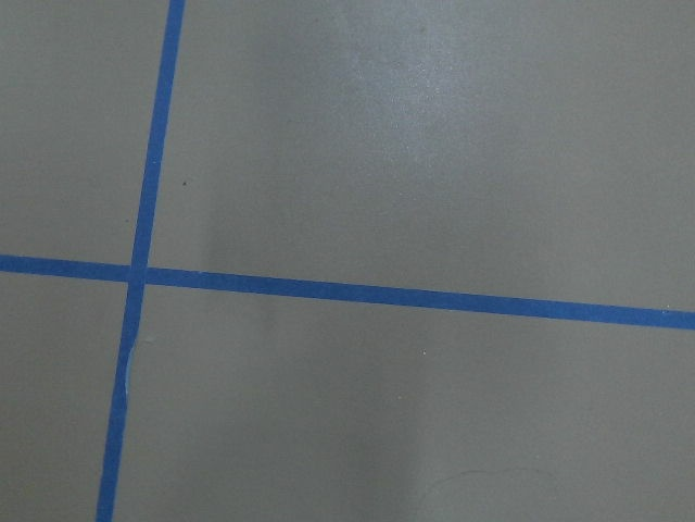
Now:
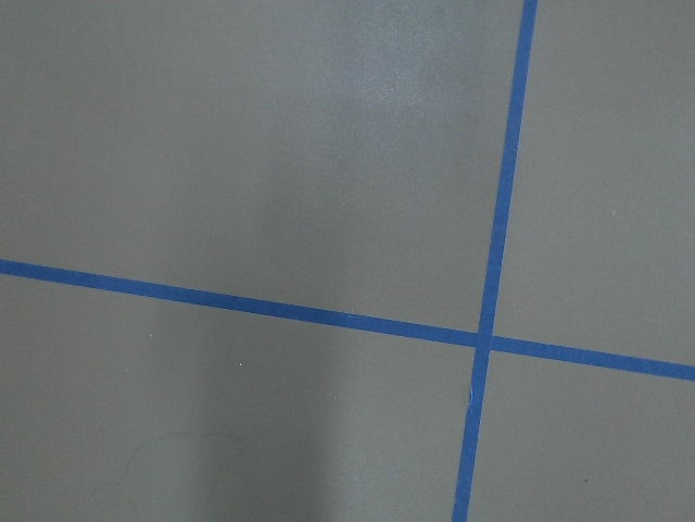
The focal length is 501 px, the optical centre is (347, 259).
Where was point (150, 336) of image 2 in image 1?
[420, 354]
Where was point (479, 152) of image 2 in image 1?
out of view
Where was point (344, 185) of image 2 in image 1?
[630, 157]
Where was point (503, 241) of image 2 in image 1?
out of view
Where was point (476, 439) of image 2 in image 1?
out of view
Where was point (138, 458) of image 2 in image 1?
[422, 505]
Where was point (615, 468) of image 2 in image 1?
out of view
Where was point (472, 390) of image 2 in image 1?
out of view
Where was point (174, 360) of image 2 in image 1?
[452, 381]
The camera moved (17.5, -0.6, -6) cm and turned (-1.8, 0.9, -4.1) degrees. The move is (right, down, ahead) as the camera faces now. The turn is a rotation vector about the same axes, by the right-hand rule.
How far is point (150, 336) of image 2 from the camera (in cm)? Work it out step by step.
Same point in image 1: (420, 354)
Lens distortion: small
Without the rotation = (420, 354) rotated by (1.8, -0.9, 4.1) degrees = (405, 342)
Shift in x = 405 - 150 = 255 px
Pixels from centre = 405 - 347 = 58 px
Depth = (focal length * move right - pixels from centre * move ahead) / shift = (501 * 17.5 - 58 * (-6)) / 255 = (8767.5 - (-348)) / 255 = 9115.5 / 255 = 35.7 cm
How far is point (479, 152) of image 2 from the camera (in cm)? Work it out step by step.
Same point in image 1: out of view, so can't triangulate
Depth ~ 36.9 cm
